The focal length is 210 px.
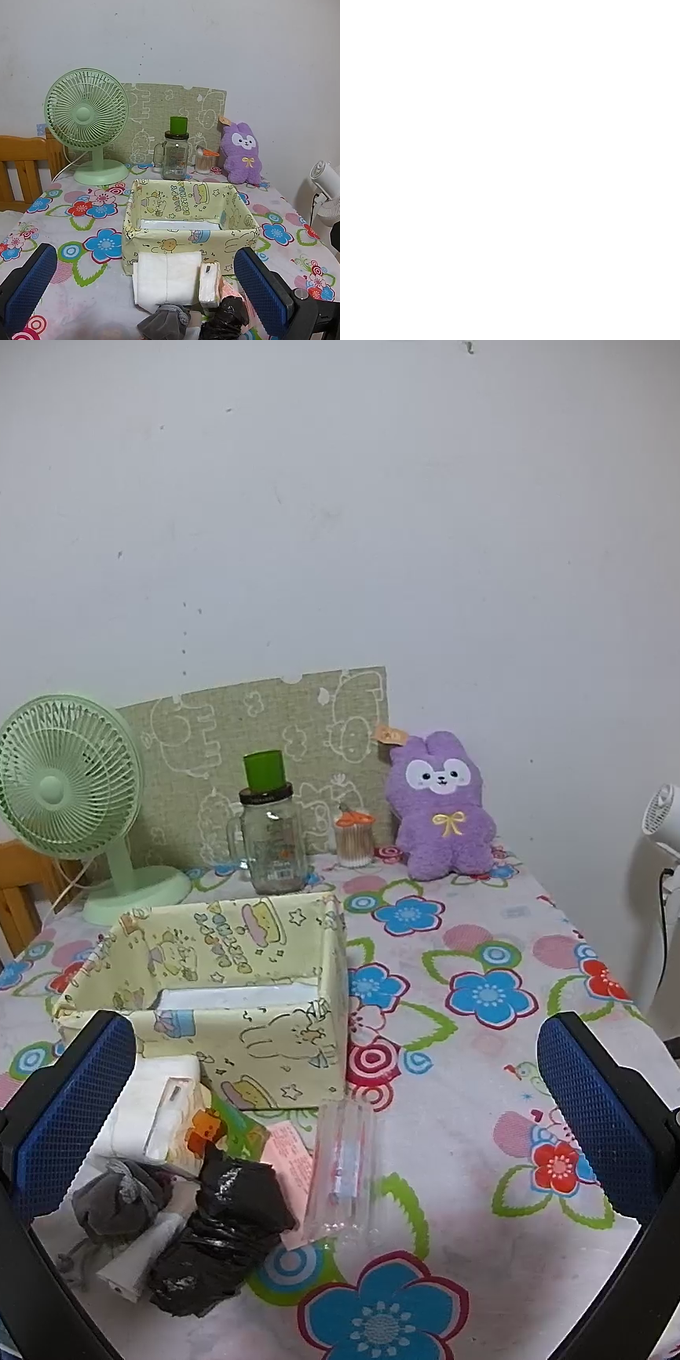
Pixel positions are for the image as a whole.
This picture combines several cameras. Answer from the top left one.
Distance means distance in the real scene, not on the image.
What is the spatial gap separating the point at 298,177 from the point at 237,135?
1.426 ft

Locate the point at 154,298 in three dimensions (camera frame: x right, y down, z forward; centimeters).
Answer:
(-1.5, 15.1, 22.0)

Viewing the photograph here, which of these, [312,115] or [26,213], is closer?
[26,213]

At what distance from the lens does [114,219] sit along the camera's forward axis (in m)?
0.437

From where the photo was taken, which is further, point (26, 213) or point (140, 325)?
point (26, 213)

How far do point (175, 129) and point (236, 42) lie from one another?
41.2 centimetres

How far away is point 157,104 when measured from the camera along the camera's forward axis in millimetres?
700

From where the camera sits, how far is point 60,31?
0.555m

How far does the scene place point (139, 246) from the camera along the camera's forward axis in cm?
26.6

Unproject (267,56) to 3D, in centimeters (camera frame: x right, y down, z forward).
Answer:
(37.6, -42.7, 66.1)

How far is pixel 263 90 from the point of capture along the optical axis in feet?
2.329

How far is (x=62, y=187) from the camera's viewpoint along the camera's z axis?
0.554 m

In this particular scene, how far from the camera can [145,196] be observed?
40.5cm

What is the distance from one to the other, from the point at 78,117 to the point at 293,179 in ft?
2.916

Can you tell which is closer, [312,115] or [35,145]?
[35,145]

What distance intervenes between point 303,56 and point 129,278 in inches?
38.05

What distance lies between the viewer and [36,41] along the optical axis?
1.805ft
